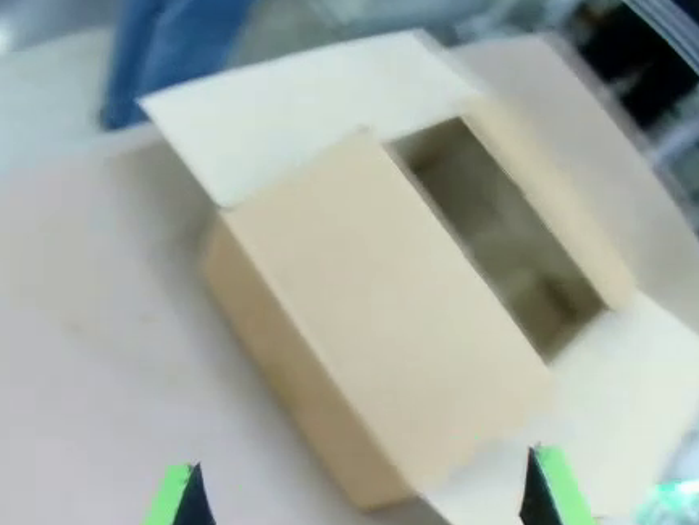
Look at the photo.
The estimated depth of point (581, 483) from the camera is 40.4 centimeters.
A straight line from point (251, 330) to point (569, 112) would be 64.7 centimeters long.
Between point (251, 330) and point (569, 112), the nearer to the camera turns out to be point (251, 330).
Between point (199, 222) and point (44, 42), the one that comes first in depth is point (199, 222).
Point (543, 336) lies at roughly 61.1 centimeters from the camera.
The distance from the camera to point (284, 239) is 40.8 centimeters.
